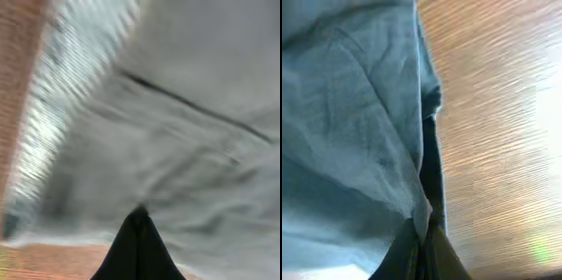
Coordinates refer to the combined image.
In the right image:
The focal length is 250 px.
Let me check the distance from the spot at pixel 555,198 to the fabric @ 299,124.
19.1 cm
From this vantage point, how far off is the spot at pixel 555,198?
18.3 cm
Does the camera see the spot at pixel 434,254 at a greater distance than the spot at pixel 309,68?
No
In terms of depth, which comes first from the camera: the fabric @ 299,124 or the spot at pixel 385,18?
The spot at pixel 385,18
